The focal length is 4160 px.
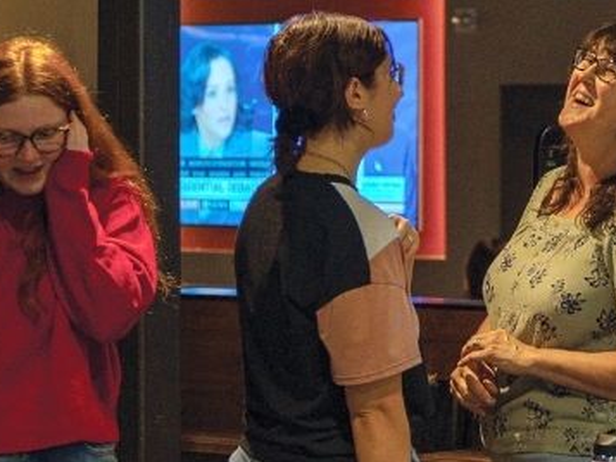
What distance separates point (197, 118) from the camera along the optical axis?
2261 cm

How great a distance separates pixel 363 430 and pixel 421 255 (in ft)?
49.7

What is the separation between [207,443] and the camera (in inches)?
409

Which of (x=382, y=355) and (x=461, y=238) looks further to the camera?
(x=461, y=238)

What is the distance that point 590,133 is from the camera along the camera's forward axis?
22.1 feet

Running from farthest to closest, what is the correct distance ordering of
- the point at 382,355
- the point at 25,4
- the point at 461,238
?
the point at 25,4 → the point at 461,238 → the point at 382,355

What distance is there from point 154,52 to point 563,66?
12.4m

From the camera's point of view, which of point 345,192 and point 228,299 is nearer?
point 345,192

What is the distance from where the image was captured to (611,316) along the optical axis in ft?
21.8

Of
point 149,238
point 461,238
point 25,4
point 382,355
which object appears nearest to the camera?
point 382,355

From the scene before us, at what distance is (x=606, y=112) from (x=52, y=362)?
1.04 m

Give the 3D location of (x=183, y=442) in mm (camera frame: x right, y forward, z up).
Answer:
(-310, 10423, -528)

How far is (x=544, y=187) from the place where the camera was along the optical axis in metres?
7.14

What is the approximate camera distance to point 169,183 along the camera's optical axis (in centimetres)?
779

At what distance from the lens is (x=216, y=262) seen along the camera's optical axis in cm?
2235

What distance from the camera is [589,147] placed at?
6.78 metres

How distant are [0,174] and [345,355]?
3.25 feet

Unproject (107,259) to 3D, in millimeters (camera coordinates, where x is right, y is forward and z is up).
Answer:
(-306, 6384, -44)

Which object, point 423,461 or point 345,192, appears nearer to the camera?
point 345,192

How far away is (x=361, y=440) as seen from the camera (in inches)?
222

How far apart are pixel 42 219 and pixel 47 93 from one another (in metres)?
0.20

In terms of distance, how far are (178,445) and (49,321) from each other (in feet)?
5.32

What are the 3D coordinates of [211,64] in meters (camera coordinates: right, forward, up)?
(-0.52, 22.58, 0.90)
